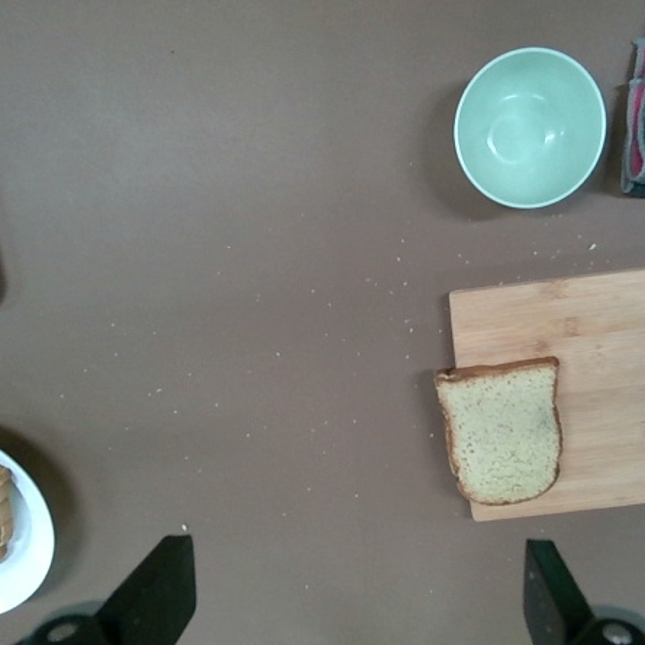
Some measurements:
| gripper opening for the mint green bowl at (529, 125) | 0.119 m. |
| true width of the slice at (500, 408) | 0.107 m. |
